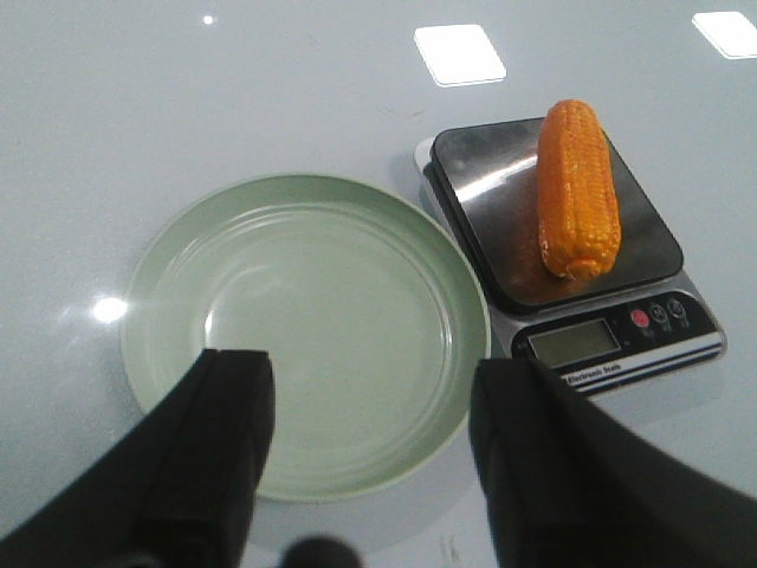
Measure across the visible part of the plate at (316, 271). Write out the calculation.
Actual span ≈ 19.2 cm
Edge pixels: (168, 227), (453, 435)
Apparent span = √((453 − 168)² + (435 − 227)²) = 353 px
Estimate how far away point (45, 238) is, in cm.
34.2
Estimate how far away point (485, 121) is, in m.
0.467
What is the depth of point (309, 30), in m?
0.488
